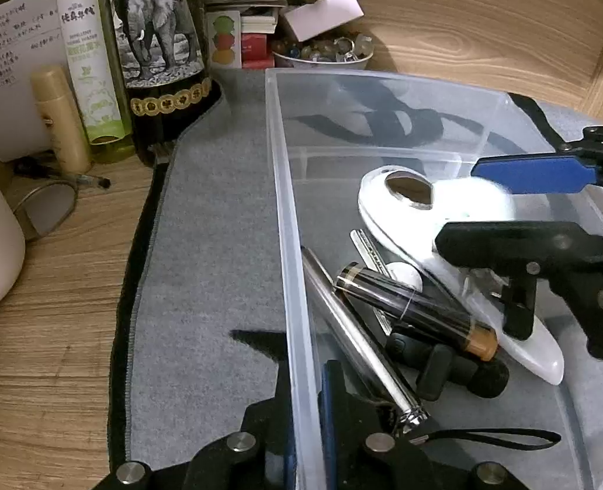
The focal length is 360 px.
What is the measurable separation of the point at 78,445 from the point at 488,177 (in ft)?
0.787

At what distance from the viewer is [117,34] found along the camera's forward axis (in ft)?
0.610

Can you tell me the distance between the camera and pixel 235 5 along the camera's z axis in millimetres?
248

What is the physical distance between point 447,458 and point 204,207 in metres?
0.197

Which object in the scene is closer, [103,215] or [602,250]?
[602,250]

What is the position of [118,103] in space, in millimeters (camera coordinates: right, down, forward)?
(-146, -116, 245)

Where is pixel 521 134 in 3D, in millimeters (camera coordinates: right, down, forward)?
(140, -75, 193)

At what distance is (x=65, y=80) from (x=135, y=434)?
0.840 ft

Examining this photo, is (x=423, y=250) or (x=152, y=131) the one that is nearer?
(x=423, y=250)

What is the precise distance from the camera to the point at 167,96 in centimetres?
22.4

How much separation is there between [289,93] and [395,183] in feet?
0.279

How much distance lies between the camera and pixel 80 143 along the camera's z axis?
255mm

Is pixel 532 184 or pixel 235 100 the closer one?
pixel 532 184

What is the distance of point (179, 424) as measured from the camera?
139mm

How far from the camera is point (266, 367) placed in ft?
0.517

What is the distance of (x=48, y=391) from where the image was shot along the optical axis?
148mm

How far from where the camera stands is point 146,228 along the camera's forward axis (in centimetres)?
22.2

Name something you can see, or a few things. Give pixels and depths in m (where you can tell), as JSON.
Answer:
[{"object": "clear plastic bin", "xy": [429, 97]}, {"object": "dark brown cylinder", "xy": [418, 308], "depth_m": 0.149}, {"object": "tan tube", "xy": [61, 121], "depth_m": 0.231}, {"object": "dark wine bottle", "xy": [160, 39], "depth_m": 0.192}, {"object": "green spray bottle", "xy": [90, 62], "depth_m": 0.213}, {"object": "silver pen", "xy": [359, 343], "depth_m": 0.150}]
